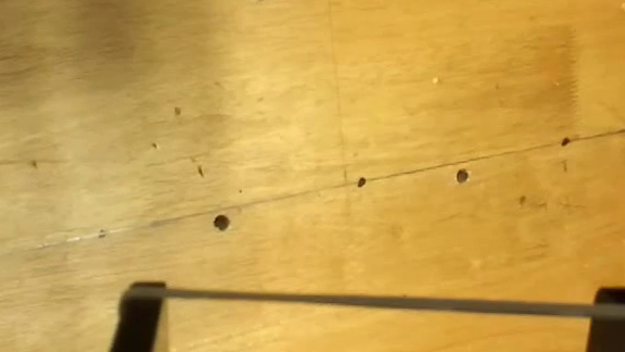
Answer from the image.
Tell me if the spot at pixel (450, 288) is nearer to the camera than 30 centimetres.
No
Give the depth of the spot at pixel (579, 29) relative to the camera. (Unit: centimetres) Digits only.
52.9
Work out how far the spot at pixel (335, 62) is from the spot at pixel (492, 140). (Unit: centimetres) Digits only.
11.9
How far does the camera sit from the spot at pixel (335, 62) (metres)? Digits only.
0.471
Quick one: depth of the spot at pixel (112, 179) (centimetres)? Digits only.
43.3
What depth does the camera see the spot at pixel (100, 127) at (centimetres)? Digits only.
42.6
